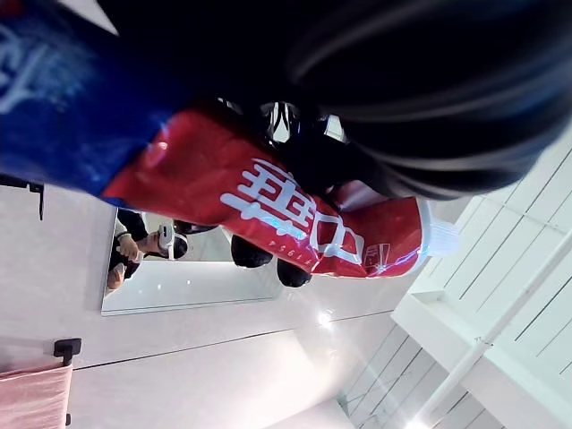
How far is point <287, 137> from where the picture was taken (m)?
Approximately 0.105 metres.

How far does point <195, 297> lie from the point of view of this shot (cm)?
The depth is 81.9 centimetres.

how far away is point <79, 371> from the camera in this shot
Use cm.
Depth: 68.0 centimetres.

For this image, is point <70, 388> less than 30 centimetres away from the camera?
no

